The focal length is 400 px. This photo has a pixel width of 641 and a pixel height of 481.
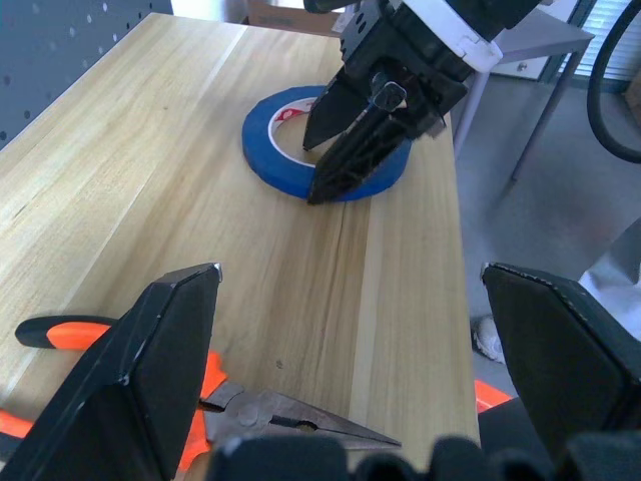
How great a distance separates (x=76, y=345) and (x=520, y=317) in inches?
6.76

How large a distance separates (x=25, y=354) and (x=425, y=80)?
216 mm

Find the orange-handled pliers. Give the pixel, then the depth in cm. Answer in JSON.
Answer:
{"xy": [280, 411], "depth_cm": 14.7}

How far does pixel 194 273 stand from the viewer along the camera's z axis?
91mm

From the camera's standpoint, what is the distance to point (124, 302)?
7.46 inches

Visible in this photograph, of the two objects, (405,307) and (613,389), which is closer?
(613,389)

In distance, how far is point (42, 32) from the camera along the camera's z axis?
0.258 metres

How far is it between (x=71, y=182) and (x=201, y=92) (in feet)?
0.404

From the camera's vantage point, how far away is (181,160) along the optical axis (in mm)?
256

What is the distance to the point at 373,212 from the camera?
24.5 centimetres

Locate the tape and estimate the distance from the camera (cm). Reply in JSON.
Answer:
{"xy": [271, 151], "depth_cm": 25.3}

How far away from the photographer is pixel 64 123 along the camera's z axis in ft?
0.890

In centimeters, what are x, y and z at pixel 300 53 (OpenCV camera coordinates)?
(-1.8, -17.5, 36.3)

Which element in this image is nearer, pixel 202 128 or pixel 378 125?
pixel 378 125

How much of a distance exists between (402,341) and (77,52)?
0.314 meters

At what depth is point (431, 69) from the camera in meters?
0.175

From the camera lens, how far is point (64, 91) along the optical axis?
29.3cm

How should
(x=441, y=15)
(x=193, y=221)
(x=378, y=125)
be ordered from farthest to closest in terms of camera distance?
(x=193, y=221) → (x=378, y=125) → (x=441, y=15)

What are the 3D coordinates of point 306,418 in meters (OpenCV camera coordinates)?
(-0.005, 0.066, 0.147)
